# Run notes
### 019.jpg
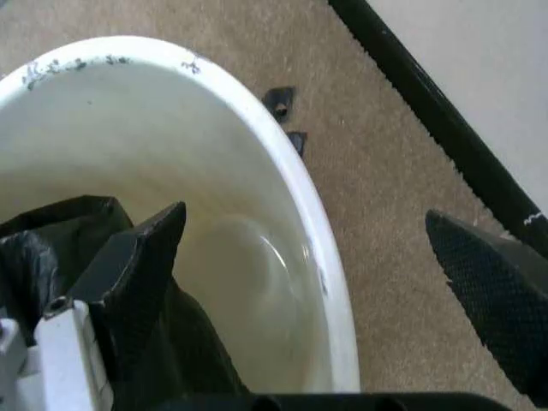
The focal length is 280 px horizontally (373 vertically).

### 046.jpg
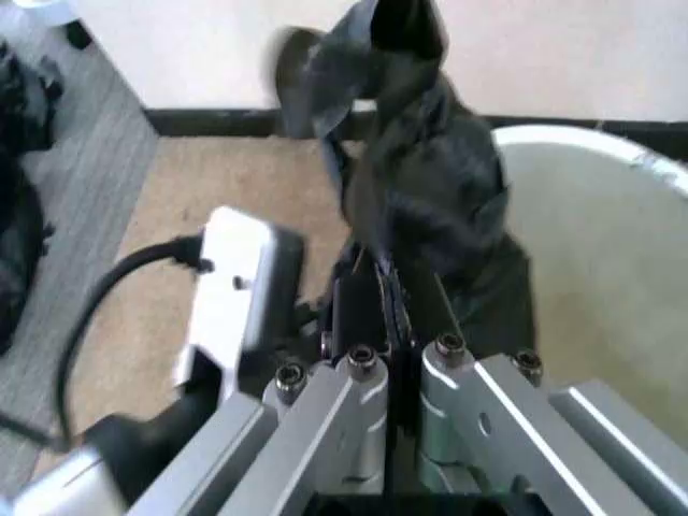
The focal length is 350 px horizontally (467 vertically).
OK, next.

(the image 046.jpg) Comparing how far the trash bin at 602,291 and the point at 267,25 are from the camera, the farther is the point at 267,25.
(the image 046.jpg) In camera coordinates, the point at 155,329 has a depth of 58.2 cm.
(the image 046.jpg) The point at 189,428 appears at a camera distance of 14.6 cm.
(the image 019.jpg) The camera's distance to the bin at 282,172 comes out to 12.5 cm.
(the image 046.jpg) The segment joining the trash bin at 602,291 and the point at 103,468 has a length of 31.8 cm.
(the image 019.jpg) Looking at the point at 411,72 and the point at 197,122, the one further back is the point at 411,72.
